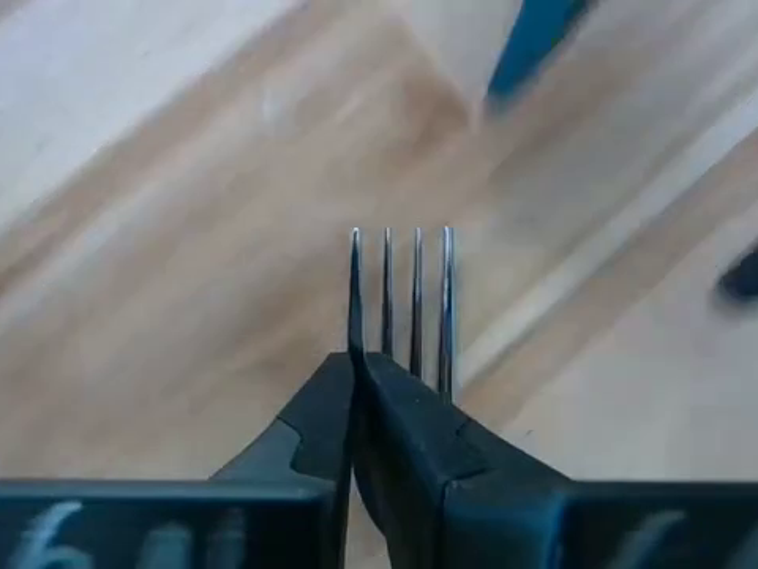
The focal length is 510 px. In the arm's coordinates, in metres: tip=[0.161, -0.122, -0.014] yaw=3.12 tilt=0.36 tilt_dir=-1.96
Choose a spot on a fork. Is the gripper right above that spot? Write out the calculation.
Fork: at (417, 316)
Where the gripper would land: (361, 379)
Error right in the picture ≈ 0.012 m
Error up in the picture ≈ 0.013 m
Picture right, in the arm's axes = (cos(yaw), sin(yaw)) = (cos(3.12), sin(3.12)) = (-1.000, 0.022)
Picture up, in the arm's axes = (-sin(yaw), cos(yaw)) = (-0.022, -1.000)
Move = error right × picture right + error up × picture up = 0.012 × (-1.000, 0.022) + 0.013 × (-0.022, -1.000) = (-0.012, -0.013) m
New position = tip + move = (0.161, -0.122) + (-0.012, -0.013) = (0.149, -0.135) m
Distance to move = √((-0.012)² + (-0.013)²) = 0.018 m
Lined up (within 0.02 m)? 0.018 < 0.02, so yes
